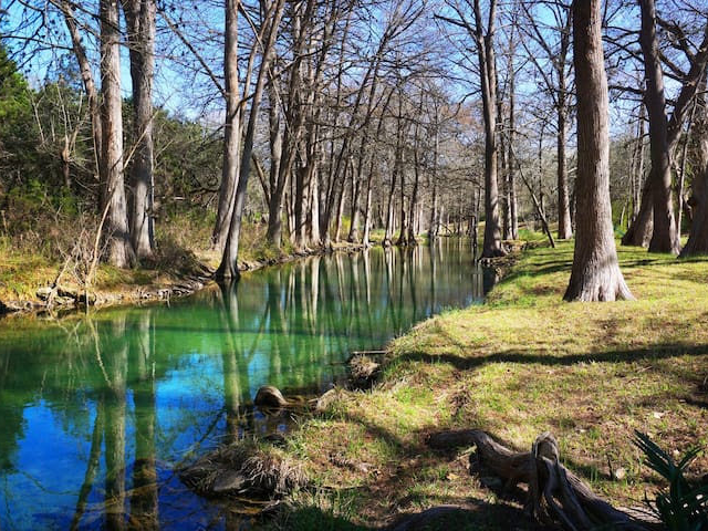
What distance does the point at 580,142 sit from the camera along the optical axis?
29.7ft

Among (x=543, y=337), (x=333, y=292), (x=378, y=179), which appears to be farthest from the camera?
(x=378, y=179)

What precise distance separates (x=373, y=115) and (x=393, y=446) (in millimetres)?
28393

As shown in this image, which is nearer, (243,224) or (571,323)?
(571,323)

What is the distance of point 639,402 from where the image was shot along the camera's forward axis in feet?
16.4

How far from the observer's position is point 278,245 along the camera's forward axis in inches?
1028

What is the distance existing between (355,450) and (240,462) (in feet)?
3.17

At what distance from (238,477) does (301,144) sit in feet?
85.1

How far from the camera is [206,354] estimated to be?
31.3ft

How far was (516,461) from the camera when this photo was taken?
12.8ft

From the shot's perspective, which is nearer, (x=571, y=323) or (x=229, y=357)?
(x=571, y=323)

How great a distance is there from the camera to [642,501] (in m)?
3.45

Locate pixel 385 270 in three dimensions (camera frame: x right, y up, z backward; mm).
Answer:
(1254, -198, -23055)

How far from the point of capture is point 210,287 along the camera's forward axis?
17397 mm

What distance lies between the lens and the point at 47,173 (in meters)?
18.7

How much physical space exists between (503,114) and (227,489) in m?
32.8

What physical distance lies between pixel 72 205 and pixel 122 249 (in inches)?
97.9

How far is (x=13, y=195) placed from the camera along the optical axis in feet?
50.1

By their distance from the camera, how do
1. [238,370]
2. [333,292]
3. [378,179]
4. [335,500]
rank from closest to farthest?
1. [335,500]
2. [238,370]
3. [333,292]
4. [378,179]

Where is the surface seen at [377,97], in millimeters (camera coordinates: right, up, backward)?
(1326, 9356, -32321)

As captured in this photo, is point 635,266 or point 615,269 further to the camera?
point 635,266

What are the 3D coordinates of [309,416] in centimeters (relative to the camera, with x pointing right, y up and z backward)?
(-46, -155, -593)

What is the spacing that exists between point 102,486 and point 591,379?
4.55m
